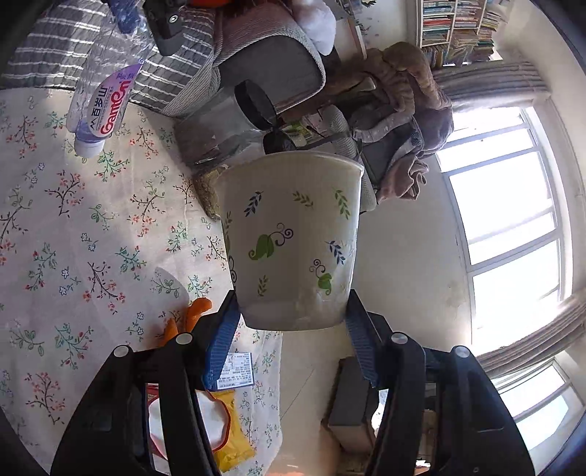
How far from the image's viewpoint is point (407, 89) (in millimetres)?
736

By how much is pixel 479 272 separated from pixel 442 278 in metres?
0.335

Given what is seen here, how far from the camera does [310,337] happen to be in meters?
1.117

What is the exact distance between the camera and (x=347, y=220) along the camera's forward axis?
102 millimetres

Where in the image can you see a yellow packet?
(230, 435)

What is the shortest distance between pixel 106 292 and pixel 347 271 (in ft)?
0.798

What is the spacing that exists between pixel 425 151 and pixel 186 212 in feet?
4.036

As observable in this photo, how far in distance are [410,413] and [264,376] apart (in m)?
0.416

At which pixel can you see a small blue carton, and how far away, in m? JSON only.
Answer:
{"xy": [234, 369], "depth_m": 0.282}

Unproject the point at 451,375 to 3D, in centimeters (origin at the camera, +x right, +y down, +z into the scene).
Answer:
(5.3, 4.6, 5.1)

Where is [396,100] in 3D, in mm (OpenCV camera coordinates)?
(446, -604, 769)

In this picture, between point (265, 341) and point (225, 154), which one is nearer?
point (225, 154)

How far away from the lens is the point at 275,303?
0.094 metres

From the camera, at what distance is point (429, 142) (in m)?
0.913

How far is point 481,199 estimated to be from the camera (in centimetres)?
127.3

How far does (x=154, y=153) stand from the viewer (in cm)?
28.0

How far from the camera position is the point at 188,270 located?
0.295 meters

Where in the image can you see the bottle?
(102, 95)

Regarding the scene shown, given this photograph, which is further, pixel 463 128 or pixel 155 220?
pixel 463 128

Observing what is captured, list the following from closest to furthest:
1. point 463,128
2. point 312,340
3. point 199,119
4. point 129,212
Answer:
point 129,212, point 199,119, point 312,340, point 463,128
